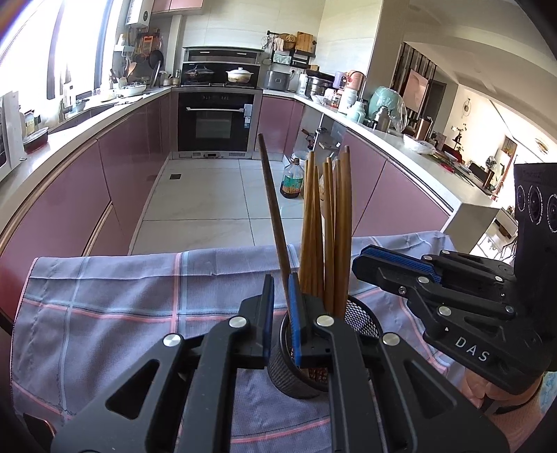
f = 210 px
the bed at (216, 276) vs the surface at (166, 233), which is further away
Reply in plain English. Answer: I don't see any bed in this image.
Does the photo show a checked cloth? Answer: Yep
